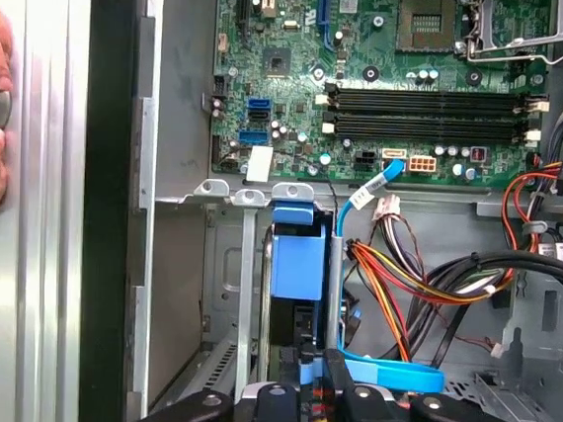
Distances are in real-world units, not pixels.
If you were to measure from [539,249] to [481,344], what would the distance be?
3.58 inches

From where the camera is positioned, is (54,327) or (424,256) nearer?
(424,256)

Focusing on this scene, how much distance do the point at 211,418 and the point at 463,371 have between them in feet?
0.89

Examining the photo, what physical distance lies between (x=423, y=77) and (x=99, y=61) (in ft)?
0.72

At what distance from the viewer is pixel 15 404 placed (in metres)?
0.35

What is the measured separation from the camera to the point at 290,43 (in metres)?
0.30

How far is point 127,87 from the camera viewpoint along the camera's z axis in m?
0.15

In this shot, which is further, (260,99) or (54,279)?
(54,279)

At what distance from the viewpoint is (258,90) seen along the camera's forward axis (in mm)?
301

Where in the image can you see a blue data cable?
(390, 373)

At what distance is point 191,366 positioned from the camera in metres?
0.27

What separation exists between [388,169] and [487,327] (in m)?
0.16

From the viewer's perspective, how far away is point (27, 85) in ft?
1.12

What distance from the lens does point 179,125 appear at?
0.815ft

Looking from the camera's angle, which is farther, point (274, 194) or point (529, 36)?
point (529, 36)

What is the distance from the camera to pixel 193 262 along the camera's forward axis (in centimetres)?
29.0

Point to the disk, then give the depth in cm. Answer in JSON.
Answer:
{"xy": [295, 259], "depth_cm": 16.2}

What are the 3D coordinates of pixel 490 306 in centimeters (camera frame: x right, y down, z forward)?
(16.3, 7.5, 30.2)

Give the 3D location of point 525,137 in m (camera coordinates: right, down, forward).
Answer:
(0.167, -0.050, 0.264)
